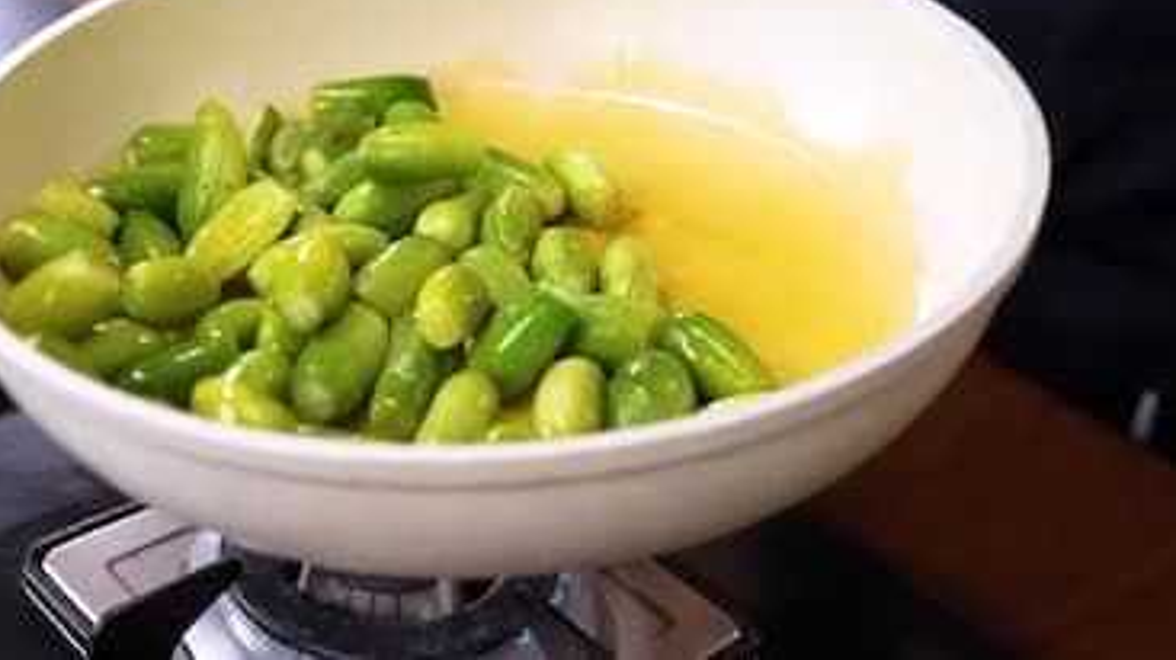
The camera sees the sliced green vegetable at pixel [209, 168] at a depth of 33 in.
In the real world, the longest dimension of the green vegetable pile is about 7 in.
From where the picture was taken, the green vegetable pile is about 32 in away.
